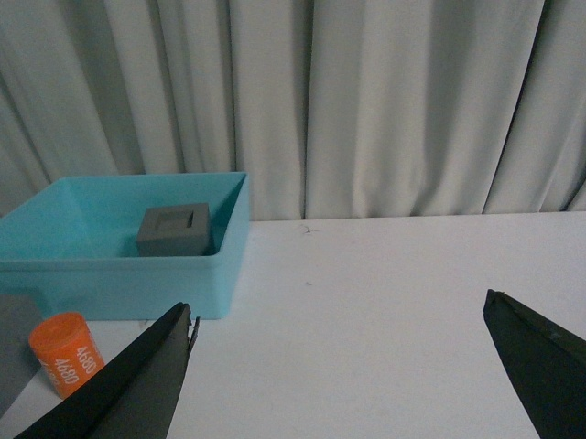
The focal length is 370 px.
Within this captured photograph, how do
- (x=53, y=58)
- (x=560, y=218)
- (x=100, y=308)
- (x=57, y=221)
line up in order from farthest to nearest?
(x=560, y=218), (x=57, y=221), (x=53, y=58), (x=100, y=308)

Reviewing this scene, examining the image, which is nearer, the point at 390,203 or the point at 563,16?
the point at 563,16

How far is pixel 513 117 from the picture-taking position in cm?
57.4

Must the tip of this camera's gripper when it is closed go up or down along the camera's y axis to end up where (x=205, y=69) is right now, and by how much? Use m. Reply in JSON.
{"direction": "up", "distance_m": 0.238}

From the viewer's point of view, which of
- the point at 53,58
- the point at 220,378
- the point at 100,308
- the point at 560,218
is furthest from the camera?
the point at 560,218

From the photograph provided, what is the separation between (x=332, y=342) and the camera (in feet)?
1.423

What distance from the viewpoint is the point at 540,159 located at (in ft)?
1.978

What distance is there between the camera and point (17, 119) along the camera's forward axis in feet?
1.847

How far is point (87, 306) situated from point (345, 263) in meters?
0.358

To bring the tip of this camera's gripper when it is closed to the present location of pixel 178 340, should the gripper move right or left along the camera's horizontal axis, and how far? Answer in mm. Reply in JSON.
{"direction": "left", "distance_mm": 36}

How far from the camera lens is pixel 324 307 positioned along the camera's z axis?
484 millimetres

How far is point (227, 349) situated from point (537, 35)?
1.944 feet

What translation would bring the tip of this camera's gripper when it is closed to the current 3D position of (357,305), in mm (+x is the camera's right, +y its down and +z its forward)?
(77, 87, 385)

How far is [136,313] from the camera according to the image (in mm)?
461

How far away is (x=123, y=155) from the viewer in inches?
23.92

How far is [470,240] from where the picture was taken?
0.605m

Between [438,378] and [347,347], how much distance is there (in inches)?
3.99

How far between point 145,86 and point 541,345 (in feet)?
1.859

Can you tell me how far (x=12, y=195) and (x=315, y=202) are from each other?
21.05 inches

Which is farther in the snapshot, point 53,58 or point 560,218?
point 560,218

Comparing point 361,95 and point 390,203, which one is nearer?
point 361,95

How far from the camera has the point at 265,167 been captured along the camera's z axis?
23.96 inches

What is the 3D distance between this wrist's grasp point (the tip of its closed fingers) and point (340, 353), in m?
0.346

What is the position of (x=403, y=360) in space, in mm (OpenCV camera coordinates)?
(124, 154, 408)

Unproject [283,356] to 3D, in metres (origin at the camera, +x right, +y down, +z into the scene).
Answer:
(-0.012, 0.152, 0.419)

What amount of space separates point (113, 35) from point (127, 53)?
0.085ft

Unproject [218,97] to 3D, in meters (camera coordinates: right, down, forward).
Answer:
(-0.110, -0.186, 0.535)
